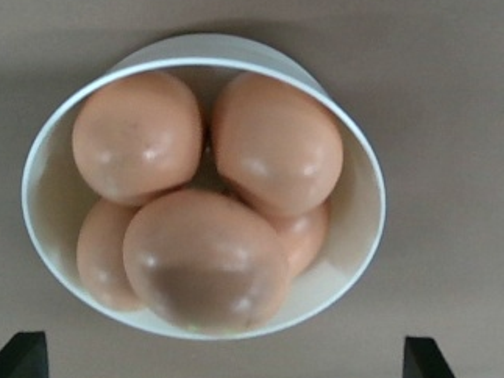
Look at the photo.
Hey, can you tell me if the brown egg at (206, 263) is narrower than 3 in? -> Yes
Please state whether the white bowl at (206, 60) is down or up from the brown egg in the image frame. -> Up
